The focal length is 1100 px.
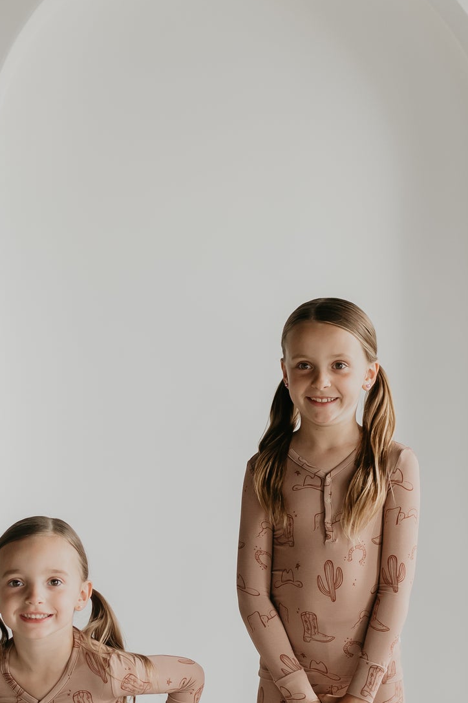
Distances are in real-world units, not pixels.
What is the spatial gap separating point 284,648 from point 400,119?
1787 mm

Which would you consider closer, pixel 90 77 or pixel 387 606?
pixel 387 606

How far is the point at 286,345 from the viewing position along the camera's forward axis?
6.45ft

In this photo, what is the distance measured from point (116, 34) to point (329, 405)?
1663 mm

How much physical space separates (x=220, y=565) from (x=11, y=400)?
0.76 m

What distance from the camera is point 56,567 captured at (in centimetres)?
178

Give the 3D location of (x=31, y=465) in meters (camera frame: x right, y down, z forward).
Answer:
(-0.58, 0.33, 3.13)

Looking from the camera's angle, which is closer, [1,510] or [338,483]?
[338,483]

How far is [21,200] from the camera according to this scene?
3154mm

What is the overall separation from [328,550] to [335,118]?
1626mm

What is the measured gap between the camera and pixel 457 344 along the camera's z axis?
320 centimetres

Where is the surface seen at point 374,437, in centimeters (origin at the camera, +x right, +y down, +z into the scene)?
(25, 15, 196)

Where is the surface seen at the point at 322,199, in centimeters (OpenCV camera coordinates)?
(25, -42, 319)

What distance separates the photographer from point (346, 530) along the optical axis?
1.91 meters

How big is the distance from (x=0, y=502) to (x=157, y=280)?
0.78m

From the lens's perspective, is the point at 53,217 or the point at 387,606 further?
the point at 53,217

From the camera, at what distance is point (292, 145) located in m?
3.19

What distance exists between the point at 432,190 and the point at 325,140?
13.2 inches

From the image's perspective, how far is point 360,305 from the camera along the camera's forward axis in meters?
3.28

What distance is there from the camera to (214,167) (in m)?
3.17

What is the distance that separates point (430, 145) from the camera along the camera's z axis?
3.22 m
